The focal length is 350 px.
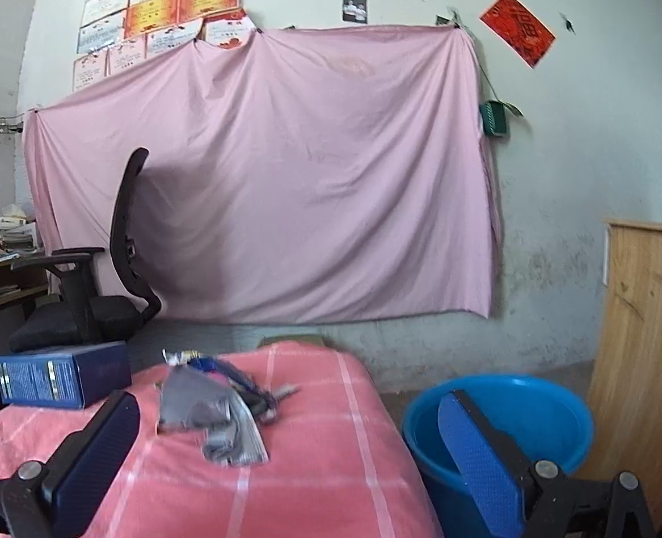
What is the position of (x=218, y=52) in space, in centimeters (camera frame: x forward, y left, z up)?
(111.7, 40.2, 85.6)

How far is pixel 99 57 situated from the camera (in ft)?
3.654

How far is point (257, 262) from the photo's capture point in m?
1.237

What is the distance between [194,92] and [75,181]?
622 mm

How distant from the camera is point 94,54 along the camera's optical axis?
1.109 m

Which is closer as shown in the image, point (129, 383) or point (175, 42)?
point (129, 383)

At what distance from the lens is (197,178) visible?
3.908 feet

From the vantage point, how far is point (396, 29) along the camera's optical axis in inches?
44.59

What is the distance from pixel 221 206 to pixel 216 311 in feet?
1.300

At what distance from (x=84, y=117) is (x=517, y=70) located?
1875 mm

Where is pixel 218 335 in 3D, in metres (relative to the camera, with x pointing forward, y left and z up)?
(1.306, 0.441, -0.259)

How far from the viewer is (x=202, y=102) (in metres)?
1.159

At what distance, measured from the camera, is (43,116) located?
1.063 metres

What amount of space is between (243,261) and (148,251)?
0.381 metres

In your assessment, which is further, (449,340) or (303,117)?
(449,340)

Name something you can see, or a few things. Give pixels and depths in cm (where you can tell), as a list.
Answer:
- blue basin [503,423]
- grey foil wrapper [214,420]: 29.0 cm
- blue packets [211,363]: 37.4 cm

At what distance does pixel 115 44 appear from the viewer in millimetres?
1111

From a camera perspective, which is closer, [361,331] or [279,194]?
[279,194]
